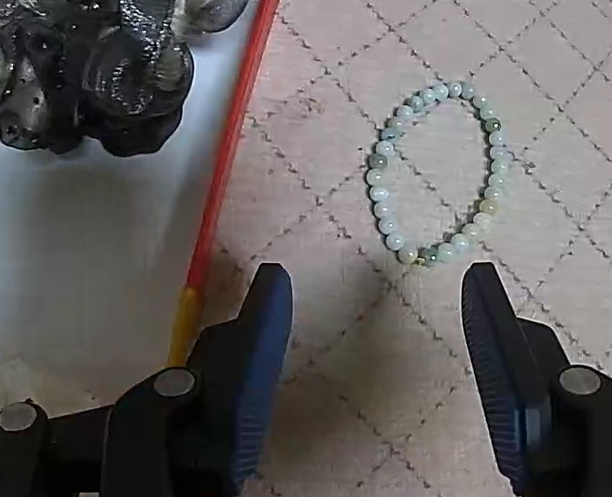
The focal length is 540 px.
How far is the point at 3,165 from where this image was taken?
163 mm

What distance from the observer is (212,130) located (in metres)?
0.173

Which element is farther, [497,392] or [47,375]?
[47,375]

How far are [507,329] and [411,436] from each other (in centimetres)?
7.2

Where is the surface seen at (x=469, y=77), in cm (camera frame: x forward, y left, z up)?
(19.2, -6.2, 6.4)

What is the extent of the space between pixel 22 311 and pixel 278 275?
0.294 ft

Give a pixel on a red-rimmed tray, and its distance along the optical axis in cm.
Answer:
(241,95), 15.6 cm

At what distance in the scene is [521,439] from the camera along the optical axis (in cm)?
7.3

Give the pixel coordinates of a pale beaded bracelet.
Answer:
(440,171)

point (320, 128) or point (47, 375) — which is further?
point (320, 128)

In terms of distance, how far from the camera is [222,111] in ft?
0.576

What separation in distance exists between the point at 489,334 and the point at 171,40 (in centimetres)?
10.6

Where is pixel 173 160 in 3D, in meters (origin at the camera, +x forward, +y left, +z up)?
(0.169, 0.043, 0.027)

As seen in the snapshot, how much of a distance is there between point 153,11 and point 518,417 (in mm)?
121

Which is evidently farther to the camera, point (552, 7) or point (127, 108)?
point (552, 7)

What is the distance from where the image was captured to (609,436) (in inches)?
2.54

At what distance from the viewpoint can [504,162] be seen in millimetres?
180

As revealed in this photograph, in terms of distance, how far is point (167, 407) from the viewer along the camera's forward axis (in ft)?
0.260

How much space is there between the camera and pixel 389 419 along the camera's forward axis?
153 millimetres
